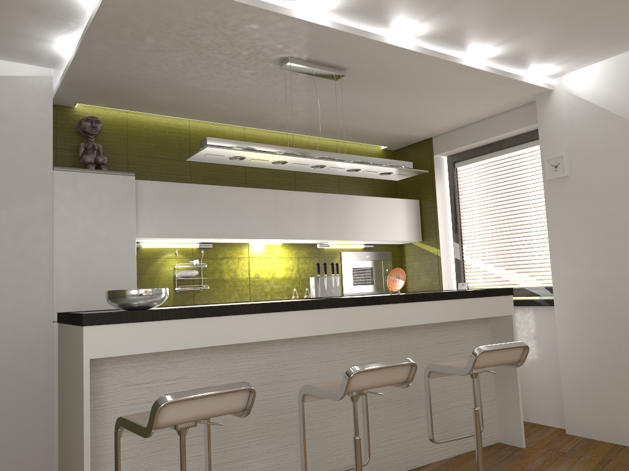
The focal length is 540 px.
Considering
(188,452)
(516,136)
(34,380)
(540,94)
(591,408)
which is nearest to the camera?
(188,452)

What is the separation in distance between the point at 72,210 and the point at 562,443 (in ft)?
12.5

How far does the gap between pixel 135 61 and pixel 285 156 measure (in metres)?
1.15

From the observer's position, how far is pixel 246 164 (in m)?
3.38

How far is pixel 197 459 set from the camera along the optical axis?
2.76 metres

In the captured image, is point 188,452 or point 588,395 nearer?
point 188,452

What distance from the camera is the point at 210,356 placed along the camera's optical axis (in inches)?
113

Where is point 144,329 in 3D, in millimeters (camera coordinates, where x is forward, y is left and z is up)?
(2484, 775, -427)

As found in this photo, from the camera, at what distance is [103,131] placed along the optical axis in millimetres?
4261

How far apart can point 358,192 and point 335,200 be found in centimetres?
66

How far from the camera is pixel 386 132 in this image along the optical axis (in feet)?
17.2

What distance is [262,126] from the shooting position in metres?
4.88

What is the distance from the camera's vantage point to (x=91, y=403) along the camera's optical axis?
2.51m

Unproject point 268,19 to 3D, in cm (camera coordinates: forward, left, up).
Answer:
(297, 25, 118)

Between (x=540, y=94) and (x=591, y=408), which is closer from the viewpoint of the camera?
(x=591, y=408)

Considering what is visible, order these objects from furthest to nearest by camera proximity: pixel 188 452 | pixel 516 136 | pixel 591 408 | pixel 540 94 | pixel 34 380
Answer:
pixel 516 136, pixel 540 94, pixel 591 408, pixel 34 380, pixel 188 452

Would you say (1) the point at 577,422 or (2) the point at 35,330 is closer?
(2) the point at 35,330

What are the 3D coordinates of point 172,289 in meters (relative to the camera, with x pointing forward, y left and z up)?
(4.43, 1.15, -0.44)

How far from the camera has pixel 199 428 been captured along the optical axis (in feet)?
9.14

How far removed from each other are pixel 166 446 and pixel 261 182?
2.79 metres

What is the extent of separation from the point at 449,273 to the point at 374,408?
7.73 feet

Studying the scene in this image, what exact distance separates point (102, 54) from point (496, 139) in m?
3.40

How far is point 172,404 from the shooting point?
189cm
